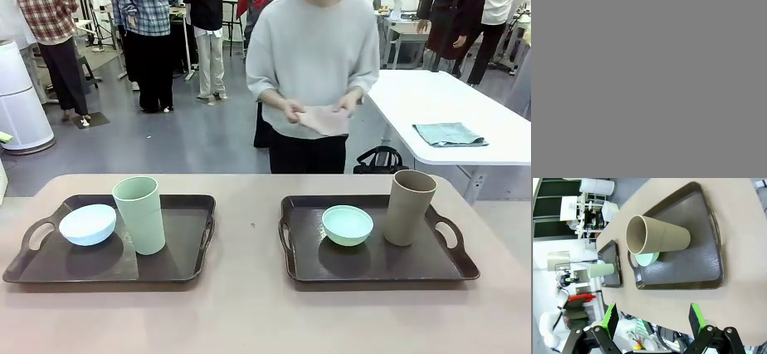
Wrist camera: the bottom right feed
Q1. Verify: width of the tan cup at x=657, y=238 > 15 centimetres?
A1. nope

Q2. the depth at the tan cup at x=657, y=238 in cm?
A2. approximately 26.5 centimetres

